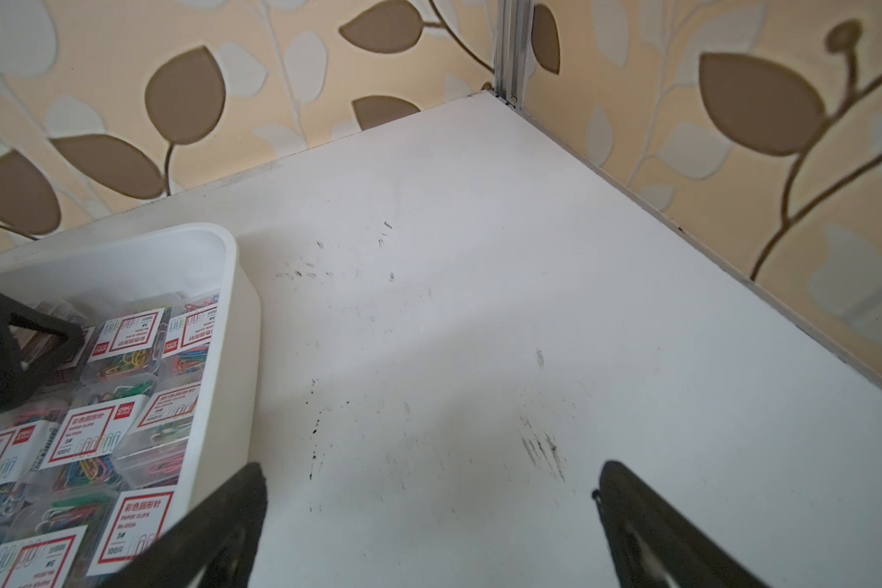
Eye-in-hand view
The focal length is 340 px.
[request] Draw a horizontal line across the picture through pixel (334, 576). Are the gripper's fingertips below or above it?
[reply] above
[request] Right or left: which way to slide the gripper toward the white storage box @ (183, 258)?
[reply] left
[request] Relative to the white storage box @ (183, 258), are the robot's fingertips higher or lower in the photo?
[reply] lower
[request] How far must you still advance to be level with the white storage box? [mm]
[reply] 201
